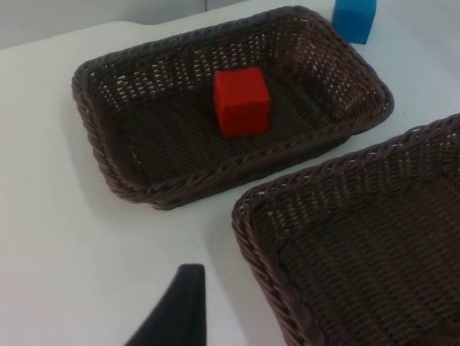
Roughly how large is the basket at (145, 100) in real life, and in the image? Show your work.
Real size ≈ 29.2 cm
Edge pixels: (93, 147), (360, 58)
Size in the image = √((360 - 93)² + (147 - 58)²) = 281 px
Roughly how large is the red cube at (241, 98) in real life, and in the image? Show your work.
Real size ≈ 6.7 cm
Edge pixels: (238, 69), (246, 134)
Size in the image = √((246 - 238)² + (134 - 69)²) = 65 px
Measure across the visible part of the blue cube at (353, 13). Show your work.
Real size ≈ 4.9 cm
Edge pixels: (334, 10), (373, 18)
Size in the image = √((373 - 334)² + (18 - 10)²) = 40 px
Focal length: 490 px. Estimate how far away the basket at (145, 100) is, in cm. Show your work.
Depth = focal length · real size / size in the image = 490 · 29.2 / 281 = 50.9 cm
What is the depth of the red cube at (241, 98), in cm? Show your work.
Depth = focal length · real size / size in the image = 490 · 6.7 / 65 = 50.5 cm
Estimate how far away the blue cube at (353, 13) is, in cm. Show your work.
Depth = focal length · real size / size in the image = 490 · 4.9 / 40 = 60.0 cm
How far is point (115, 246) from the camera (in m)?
0.47
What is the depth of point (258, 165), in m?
0.45
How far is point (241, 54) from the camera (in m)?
0.57
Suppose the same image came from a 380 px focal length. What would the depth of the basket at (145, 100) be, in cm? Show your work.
Depth = focal length · real size / size in the image = 380 · 29.2 / 281 = 39.5 cm
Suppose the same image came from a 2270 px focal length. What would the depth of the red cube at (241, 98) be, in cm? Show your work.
Depth = focal length · real size / size in the image = 2270 · 6.7 / 65 = 234.0 cm
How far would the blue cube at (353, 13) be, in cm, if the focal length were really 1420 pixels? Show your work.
Depth = focal length · real size / size in the image = 1420 · 4.9 / 40 = 174.0 cm
